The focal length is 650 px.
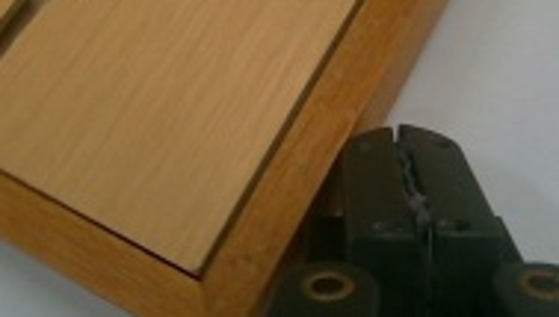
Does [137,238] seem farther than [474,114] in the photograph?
No

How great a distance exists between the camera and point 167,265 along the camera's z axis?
96 millimetres

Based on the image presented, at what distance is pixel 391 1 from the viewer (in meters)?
0.107

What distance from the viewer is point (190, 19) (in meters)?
0.111

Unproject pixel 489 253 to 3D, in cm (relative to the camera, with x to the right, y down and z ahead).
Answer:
(2.4, 1.1, 7.1)

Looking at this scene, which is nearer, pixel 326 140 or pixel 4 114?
pixel 326 140

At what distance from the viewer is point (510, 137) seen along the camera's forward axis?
0.115m

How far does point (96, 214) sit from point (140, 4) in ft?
0.123

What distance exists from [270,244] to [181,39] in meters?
0.043

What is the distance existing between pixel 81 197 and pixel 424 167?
5.3cm

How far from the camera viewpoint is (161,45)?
4.32 inches

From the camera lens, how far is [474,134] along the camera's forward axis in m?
0.117

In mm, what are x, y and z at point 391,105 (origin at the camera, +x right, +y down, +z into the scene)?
(21, -10, 120)

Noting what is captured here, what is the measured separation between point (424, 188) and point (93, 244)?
0.166ft

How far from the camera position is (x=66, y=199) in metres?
0.102

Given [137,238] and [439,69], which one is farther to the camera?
[439,69]

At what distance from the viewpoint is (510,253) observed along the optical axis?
2.90 inches

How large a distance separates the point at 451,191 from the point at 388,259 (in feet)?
0.047

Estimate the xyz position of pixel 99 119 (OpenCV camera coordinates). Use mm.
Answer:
(-29, -6, 106)

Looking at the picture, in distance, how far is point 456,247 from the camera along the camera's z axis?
0.071 meters

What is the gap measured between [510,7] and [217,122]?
0.065m
